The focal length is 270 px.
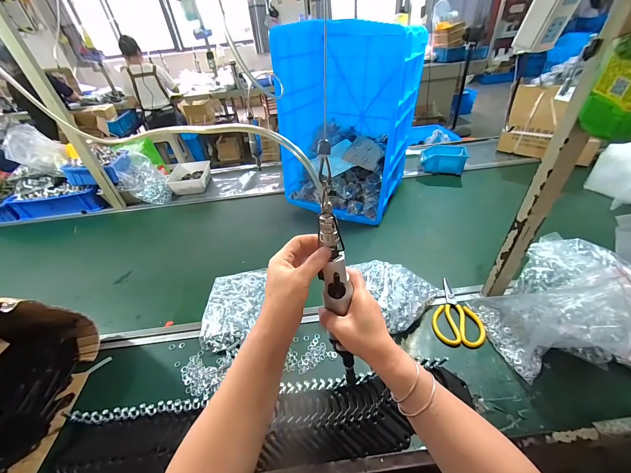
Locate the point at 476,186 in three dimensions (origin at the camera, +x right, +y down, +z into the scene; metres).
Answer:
(0.649, -0.201, 1.084)

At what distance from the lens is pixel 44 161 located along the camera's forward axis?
110.4cm

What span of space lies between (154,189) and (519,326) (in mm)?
1305

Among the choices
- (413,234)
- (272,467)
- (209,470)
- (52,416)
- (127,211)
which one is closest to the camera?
(209,470)

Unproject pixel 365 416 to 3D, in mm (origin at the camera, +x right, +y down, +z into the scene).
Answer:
(88, 321, 481)

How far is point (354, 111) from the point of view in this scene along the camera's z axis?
1033 millimetres

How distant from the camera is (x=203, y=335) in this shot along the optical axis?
622mm

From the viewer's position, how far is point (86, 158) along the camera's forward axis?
1.008m

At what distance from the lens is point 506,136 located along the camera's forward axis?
4.054ft

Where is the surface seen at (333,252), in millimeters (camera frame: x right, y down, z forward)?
(22, 20, 335)

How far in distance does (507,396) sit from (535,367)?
0.089 m

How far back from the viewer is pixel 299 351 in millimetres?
594

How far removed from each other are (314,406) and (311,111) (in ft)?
2.992

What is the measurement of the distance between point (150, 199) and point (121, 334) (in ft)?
2.167

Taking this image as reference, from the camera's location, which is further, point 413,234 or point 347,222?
point 347,222

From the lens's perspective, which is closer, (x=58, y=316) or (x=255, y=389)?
(x=255, y=389)

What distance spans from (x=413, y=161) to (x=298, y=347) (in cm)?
99.3

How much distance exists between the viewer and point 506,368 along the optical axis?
0.533 metres

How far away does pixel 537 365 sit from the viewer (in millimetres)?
525

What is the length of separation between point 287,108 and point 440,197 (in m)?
0.667

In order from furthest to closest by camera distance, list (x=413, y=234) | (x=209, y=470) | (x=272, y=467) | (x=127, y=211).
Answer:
(x=127, y=211) > (x=413, y=234) > (x=272, y=467) > (x=209, y=470)

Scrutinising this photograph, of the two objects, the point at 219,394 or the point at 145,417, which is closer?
the point at 219,394

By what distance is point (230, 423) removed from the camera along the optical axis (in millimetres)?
285
